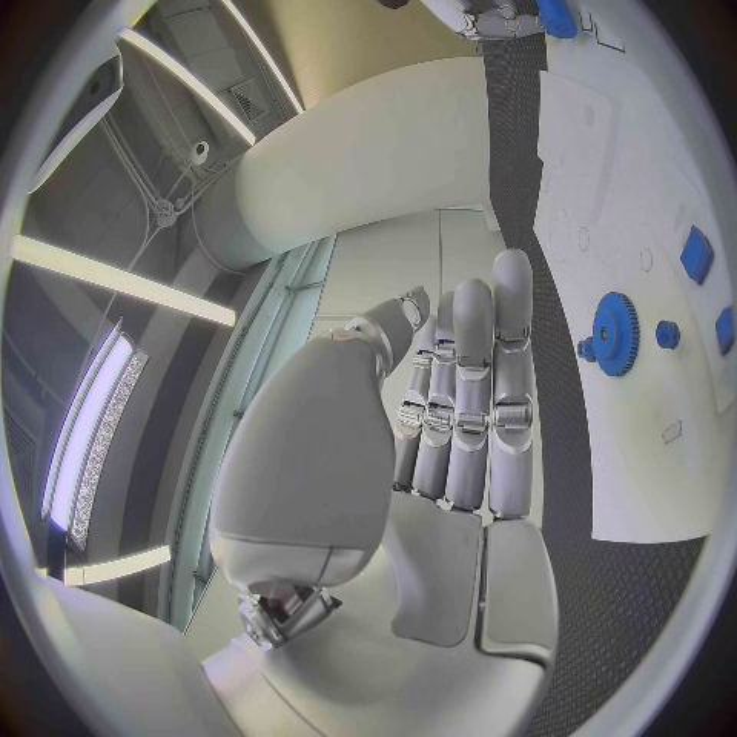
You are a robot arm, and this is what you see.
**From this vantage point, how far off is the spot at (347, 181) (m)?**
1.013 m

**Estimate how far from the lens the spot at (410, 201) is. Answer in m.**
1.048 m

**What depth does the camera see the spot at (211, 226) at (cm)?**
125.3 cm

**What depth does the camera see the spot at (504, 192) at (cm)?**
40.3 cm

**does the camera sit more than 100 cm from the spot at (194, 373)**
Yep

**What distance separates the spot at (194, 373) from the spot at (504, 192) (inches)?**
78.9 in

